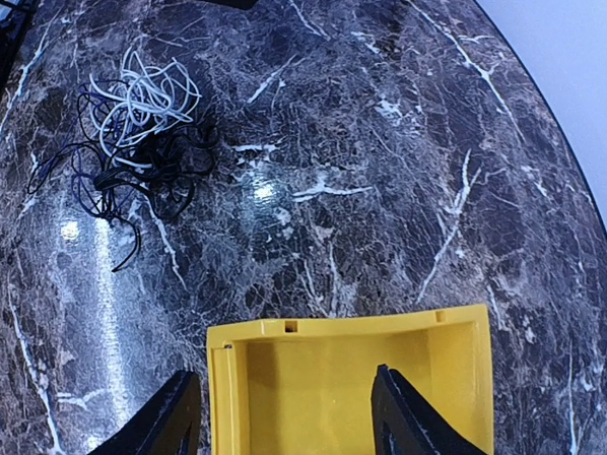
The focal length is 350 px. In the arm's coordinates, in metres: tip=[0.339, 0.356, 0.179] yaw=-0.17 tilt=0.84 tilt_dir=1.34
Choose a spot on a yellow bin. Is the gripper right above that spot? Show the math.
Yellow bin: at (290, 381)
Where the gripper would land: (272, 364)
Error right in the picture ≈ 0.014 m
Error up in the picture ≈ -0.014 m
Picture right, in the arm's axes = (cos(yaw), sin(yaw)) = (cos(-0.17), sin(-0.17)) = (0.986, -0.169)
Picture up, in the arm's axes = (-sin(yaw), cos(yaw)) = (0.169, 0.986)
Move = error right * picture right + error up * picture up = 0.014 * (0.986, -0.169) + (-0.014) * (0.169, 0.986) = (0.011, -0.016) m
New position = tip + move = (0.339, 0.356) + (0.011, -0.016) = (0.350, 0.340) m
Length of the move = sqrt(0.011^2 + (-0.016)^2) = 0.019 m
Lined up (within 0.02 m)? 0.019 < 0.02, so yes
